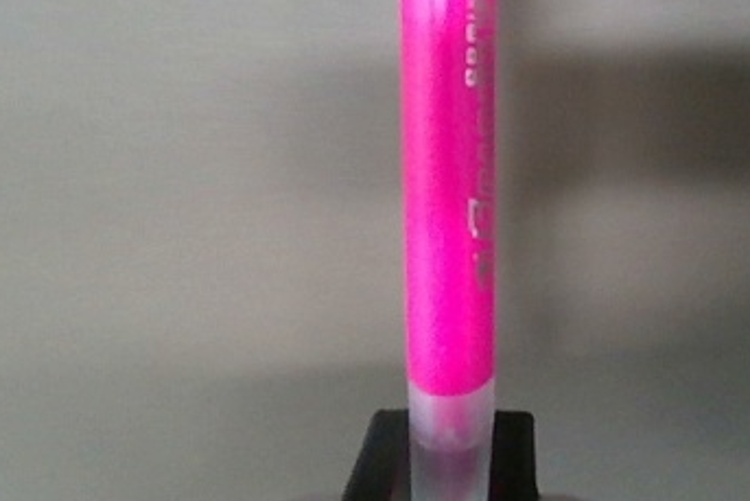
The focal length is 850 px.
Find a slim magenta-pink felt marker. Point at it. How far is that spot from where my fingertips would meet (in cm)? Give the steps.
Where the fingertips would meet: pixel (450, 463), depth ~ 16.4 cm
Slim magenta-pink felt marker: pixel (449, 112), depth ~ 13.0 cm
Forward = object depth - fingertip depth = 13.0 - 16.4 = -3.4 cm
Right of the fingertips ~ 0.2 cm
Down from the fingertips ~ -6.7 cm
Straight-line distance = sqrt(forward**2 + right**2 + down**2) = sqrt((-3.4)**2 + 0.2**2 + (-6.7)**2) = 7.5 cm
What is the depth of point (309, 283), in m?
0.194
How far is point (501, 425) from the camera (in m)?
0.152
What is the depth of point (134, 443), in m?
0.211
